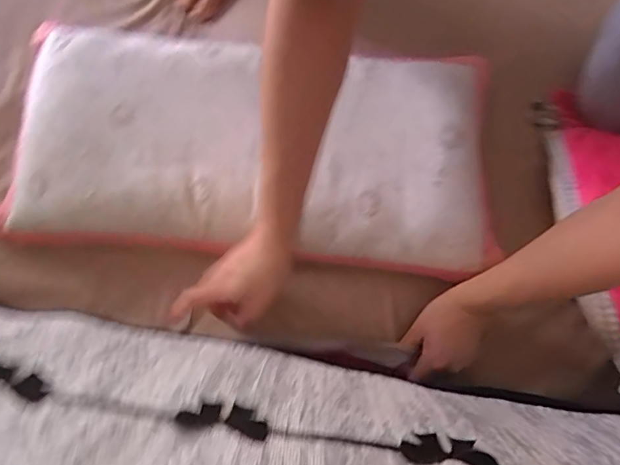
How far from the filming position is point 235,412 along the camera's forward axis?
1.128 ft

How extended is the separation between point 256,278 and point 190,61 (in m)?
0.307

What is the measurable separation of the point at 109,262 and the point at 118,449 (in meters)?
0.332

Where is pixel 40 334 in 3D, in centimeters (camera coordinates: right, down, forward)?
(-24.0, 9.1, 40.9)

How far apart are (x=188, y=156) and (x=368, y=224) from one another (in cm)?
23.1

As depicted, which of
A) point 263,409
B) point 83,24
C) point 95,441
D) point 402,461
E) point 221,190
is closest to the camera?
point 95,441

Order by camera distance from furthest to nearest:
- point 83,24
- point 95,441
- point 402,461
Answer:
point 83,24, point 402,461, point 95,441

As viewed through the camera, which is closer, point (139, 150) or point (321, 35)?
point (321, 35)

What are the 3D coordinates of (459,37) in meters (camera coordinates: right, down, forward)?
(0.231, -0.304, 0.766)

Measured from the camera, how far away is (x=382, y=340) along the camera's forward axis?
576 millimetres

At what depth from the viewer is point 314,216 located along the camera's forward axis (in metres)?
0.555

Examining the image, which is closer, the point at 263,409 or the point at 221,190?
the point at 263,409

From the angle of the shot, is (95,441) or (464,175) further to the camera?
(464,175)

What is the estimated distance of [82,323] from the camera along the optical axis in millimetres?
450

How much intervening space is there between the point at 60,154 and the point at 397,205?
0.405m

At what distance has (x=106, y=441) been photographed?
0.284 m

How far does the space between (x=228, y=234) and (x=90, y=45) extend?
318 mm

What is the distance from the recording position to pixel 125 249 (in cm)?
56.6

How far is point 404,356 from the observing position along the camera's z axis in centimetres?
57.1

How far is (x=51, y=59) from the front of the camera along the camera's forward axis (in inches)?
23.31

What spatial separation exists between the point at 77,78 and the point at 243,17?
255 mm

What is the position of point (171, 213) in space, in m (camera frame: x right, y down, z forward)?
(-0.166, -0.023, 0.564)

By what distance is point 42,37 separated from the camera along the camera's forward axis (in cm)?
63.1
